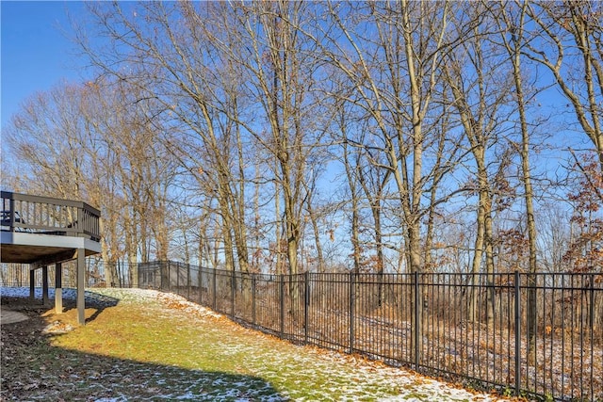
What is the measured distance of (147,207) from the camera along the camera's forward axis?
26594 mm

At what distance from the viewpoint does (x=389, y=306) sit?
10.2 m

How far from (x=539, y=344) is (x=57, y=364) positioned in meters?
13.0

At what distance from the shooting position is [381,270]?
21.1 m

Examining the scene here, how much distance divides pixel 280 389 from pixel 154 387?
2028 millimetres

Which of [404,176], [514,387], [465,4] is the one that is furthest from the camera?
[404,176]

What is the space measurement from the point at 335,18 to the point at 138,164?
17656 mm

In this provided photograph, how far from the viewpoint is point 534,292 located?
653cm

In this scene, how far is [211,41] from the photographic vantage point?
16.6 meters

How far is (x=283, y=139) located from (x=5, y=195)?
7.91 m

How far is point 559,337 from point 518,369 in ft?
28.6

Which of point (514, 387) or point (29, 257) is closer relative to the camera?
point (514, 387)

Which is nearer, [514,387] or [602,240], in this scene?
[514,387]

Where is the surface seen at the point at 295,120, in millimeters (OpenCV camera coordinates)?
(-188, -2452, 13867)

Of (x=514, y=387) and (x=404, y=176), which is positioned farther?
(x=404, y=176)

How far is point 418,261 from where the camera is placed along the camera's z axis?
10281 millimetres

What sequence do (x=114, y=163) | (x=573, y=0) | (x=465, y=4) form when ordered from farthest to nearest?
(x=114, y=163) → (x=465, y=4) → (x=573, y=0)

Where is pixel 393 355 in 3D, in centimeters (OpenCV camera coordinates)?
(178, 299, 877)

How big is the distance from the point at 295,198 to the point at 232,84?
5.56m

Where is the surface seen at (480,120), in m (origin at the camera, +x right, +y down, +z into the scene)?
(5.48, -2.45, 13.84)

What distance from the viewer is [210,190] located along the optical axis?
18.5m

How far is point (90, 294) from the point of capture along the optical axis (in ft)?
56.1

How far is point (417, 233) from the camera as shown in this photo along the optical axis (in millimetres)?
10555
